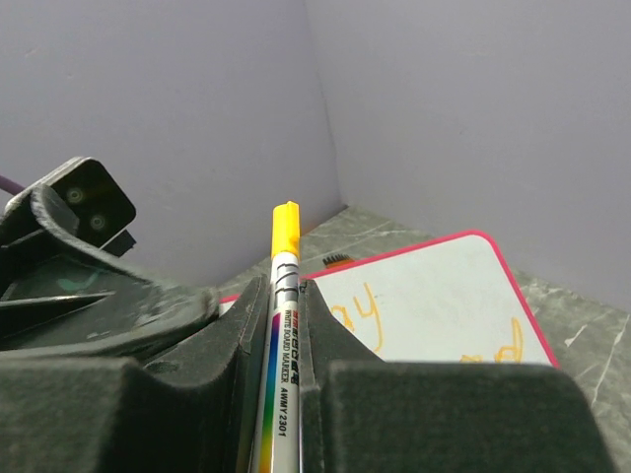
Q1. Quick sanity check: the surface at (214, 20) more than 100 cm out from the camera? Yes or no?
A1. No.

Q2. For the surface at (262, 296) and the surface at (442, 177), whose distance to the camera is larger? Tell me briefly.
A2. The surface at (442, 177), I'd say.

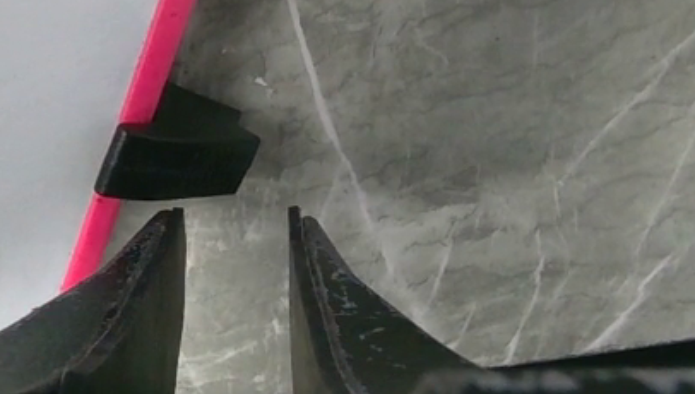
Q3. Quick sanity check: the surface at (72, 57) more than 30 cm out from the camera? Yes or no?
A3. No.

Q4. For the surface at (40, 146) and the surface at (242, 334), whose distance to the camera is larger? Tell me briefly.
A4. The surface at (242, 334), I'd say.

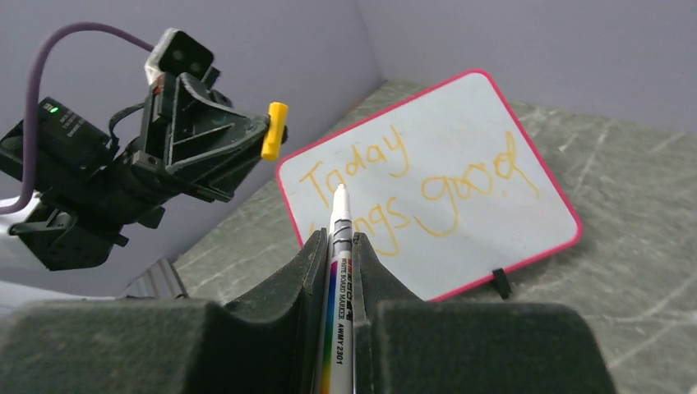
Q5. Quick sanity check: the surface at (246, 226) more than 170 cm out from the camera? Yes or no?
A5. No.

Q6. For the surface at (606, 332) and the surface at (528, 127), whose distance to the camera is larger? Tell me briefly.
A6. The surface at (528, 127), I'd say.

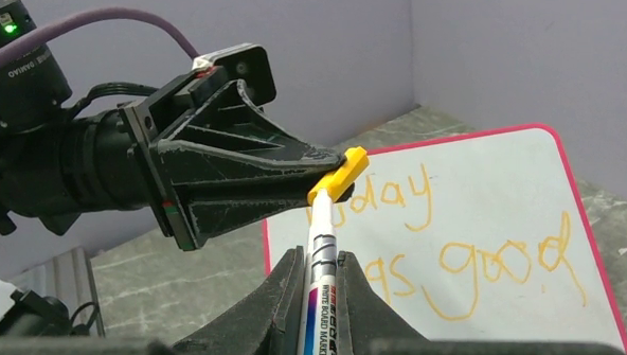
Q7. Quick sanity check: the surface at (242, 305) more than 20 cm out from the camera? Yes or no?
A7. No.

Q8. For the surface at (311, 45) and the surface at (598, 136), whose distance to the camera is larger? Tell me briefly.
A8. The surface at (311, 45), I'd say.

